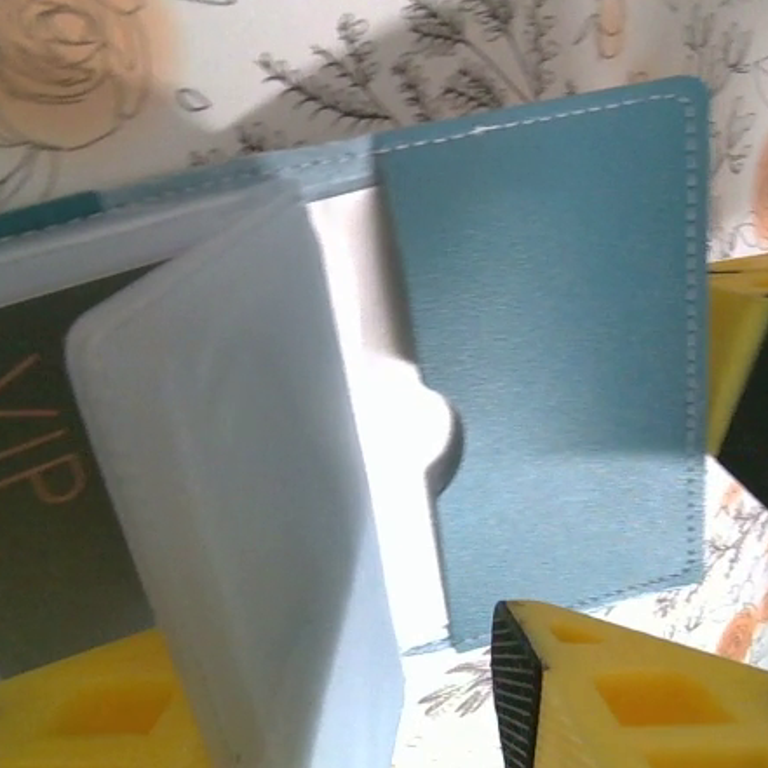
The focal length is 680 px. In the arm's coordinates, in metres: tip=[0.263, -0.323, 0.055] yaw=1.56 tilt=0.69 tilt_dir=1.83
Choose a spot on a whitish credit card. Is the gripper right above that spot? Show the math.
Whitish credit card: at (377, 399)
Where the gripper would land: (247, 525)
Error right in the picture ≈ 0.024 m
Error up in the picture ≈ 0.021 m
Picture right, in the arm's axes = (cos(yaw), sin(yaw)) = (cos(1.56), sin(1.56)) = (0.011, 1.000)
Picture up, in the arm's axes = (-sin(yaw), cos(yaw)) = (-1.000, 0.011)
Move = error right × picture right + error up × picture up = 0.024 × (0.011, 1.000) + 0.021 × (-1.000, 0.011) = (-0.021, 0.024) m
New position = tip + move = (0.263, -0.323) + (-0.021, 0.024) = (0.242, -0.299) m
Length of the move = √((-0.021)² + 0.024²) = 0.032 m
Lined up (within 0.02 m)? 0.032 ≥ 0.02, so no
